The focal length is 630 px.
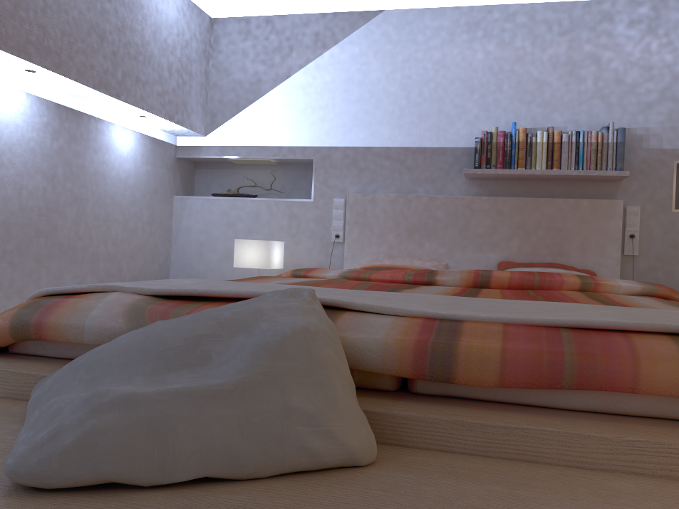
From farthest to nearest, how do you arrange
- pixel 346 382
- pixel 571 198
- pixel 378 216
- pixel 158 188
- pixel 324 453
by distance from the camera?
pixel 158 188
pixel 378 216
pixel 571 198
pixel 346 382
pixel 324 453

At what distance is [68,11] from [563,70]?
278 cm

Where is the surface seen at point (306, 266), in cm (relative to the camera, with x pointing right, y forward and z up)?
(-22, 422, -8)

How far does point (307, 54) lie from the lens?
423 cm

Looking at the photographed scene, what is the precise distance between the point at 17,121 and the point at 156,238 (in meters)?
1.40

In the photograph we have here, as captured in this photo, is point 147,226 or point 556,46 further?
point 147,226

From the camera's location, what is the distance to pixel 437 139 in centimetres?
401

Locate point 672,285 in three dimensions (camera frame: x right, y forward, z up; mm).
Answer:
(1940, 3671, -178)

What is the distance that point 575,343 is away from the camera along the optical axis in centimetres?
108

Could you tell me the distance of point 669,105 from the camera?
368cm

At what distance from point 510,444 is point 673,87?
3437mm

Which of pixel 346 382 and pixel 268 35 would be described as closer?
pixel 346 382

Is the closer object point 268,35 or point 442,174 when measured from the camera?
point 442,174

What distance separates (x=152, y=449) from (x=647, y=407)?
0.78 meters

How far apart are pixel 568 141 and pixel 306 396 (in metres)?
3.15

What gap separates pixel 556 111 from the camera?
3.83 meters

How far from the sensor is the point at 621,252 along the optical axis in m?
3.74

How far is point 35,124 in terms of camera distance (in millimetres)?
3118

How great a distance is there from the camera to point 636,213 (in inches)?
146

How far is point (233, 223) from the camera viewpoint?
4352mm

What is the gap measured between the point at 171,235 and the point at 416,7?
7.43 feet

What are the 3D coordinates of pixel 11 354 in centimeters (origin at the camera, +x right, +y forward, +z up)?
(-70, 135, -21)

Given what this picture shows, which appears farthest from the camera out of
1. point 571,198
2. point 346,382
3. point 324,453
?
point 571,198
